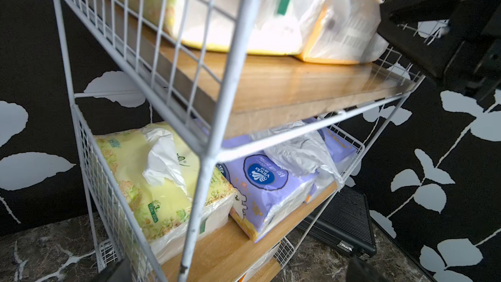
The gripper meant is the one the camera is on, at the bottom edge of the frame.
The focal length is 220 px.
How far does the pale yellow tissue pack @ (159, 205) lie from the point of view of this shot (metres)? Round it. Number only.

0.17

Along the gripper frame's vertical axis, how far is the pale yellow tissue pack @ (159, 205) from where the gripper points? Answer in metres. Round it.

down 0.02

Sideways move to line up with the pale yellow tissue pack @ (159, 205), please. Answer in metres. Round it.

left 0.06

